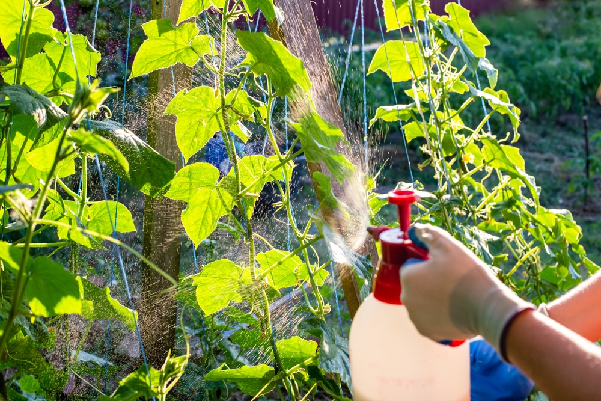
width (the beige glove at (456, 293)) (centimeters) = 8.8
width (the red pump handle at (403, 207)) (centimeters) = 3.0
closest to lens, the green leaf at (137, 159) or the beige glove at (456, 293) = beige glove
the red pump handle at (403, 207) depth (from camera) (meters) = 0.899
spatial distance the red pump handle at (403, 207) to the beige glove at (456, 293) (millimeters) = 102
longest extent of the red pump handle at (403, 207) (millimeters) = 49
